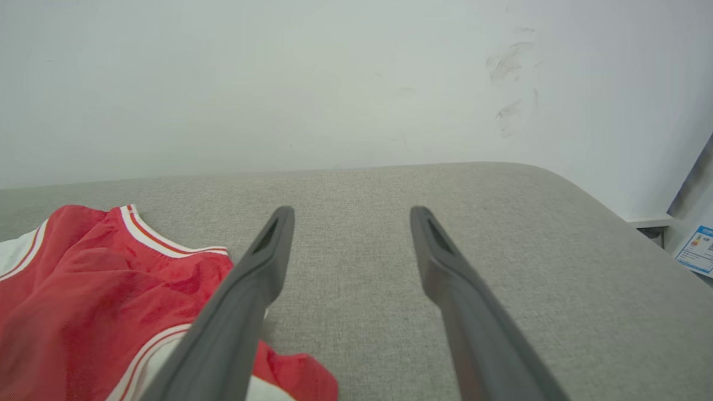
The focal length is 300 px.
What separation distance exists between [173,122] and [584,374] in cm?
68.4

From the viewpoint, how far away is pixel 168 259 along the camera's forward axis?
24.8 cm

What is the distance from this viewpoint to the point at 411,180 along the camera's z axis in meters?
0.385

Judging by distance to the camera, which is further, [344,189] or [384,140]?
[384,140]

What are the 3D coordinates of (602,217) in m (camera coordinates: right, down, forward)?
(0.261, 0.018, 0.309)

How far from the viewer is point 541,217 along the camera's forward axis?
12.22 inches

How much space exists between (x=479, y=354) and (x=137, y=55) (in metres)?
0.668

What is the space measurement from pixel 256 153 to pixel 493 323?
1.978ft

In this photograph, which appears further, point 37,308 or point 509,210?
point 509,210

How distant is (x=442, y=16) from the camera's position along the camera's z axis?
19.52 inches

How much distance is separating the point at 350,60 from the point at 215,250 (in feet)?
1.374

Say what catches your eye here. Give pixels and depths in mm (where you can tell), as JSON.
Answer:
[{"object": "white wall", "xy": [326, 76], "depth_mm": 535}, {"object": "garment", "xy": [86, 297], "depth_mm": 164}, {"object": "labelled panel", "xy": [706, 249]}]

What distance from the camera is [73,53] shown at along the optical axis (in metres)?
0.484

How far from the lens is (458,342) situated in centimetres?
7.0

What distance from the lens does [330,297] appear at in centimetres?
21.8

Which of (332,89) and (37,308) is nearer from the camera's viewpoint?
(37,308)

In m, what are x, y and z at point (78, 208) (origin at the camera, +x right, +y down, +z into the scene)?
(-0.292, 0.009, 0.289)

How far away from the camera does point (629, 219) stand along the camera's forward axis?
0.756m
